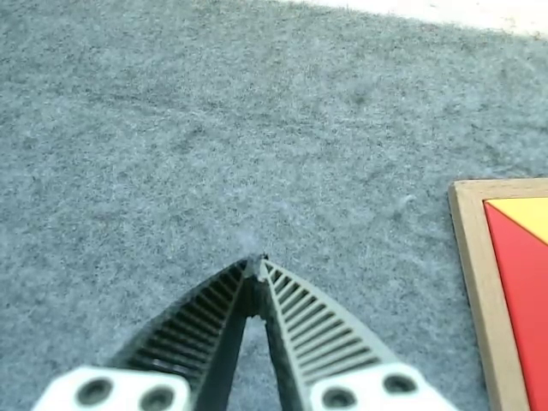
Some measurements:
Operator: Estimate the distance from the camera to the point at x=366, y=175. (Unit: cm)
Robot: 18.3 centimetres
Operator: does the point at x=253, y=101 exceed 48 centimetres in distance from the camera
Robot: Nope
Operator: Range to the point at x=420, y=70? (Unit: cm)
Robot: 20.6 centimetres
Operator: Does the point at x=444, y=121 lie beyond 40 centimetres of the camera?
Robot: Nope
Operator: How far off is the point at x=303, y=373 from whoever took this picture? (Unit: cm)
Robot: 7.9 centimetres
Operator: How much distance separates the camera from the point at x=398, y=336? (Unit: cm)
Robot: 15.4 centimetres
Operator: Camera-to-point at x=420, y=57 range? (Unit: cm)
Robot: 20.9 centimetres
